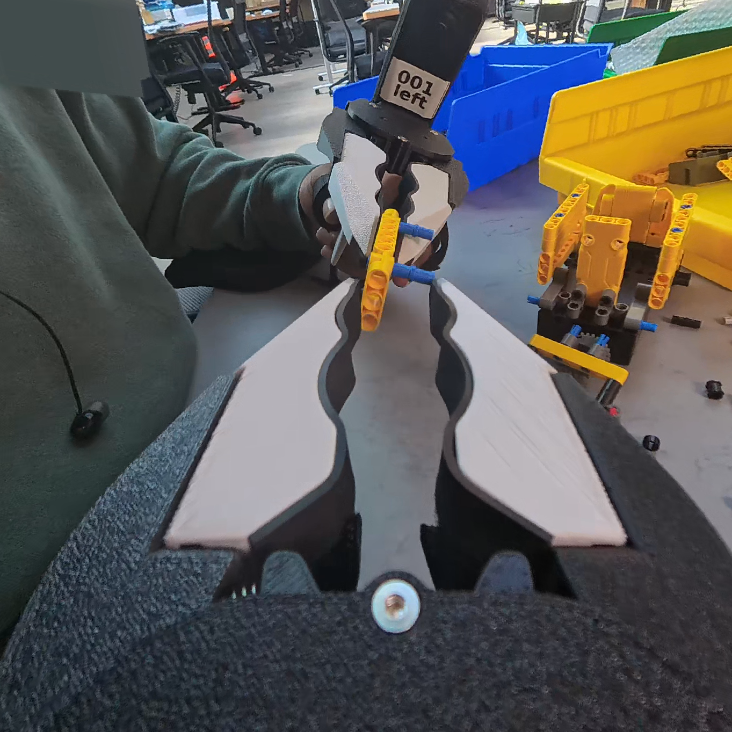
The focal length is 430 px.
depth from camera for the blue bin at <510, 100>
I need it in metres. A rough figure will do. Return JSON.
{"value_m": 0.42}
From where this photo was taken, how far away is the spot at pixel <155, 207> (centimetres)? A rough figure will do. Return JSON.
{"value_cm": 39}
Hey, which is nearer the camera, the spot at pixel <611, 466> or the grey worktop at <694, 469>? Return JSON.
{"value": "spot at pixel <611, 466>"}
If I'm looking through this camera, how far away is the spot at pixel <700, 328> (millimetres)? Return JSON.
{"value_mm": 258}
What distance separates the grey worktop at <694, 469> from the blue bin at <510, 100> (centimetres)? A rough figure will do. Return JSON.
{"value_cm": 40}
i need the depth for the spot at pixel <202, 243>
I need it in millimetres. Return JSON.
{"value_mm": 400}
